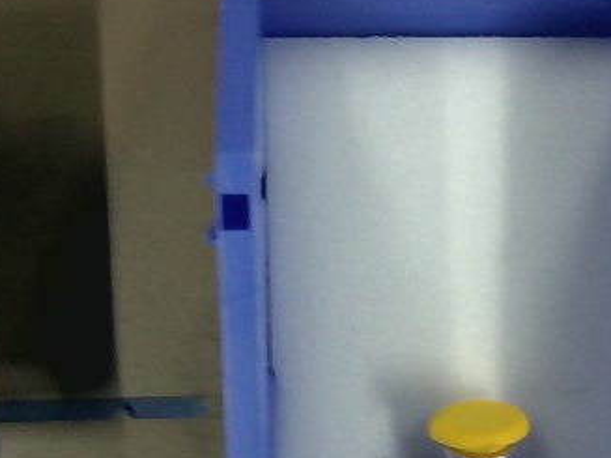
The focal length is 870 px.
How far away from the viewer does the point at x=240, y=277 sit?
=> Approx. 242 mm
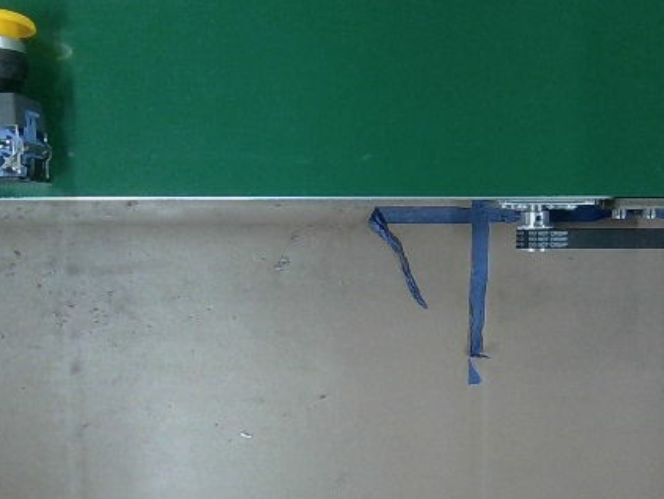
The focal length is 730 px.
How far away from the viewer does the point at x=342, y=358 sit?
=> Approx. 439 mm
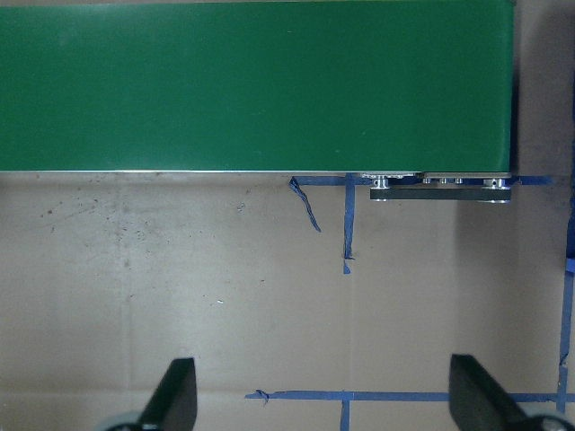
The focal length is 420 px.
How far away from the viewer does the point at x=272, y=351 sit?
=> Approx. 464 mm
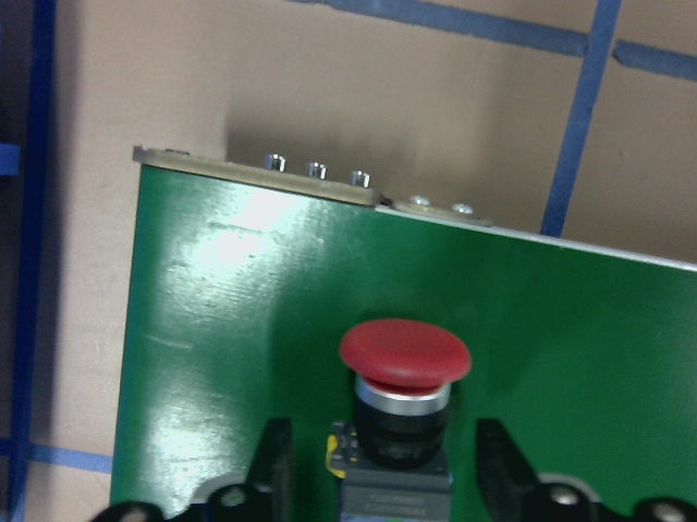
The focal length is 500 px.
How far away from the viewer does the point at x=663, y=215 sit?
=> Approx. 233 mm
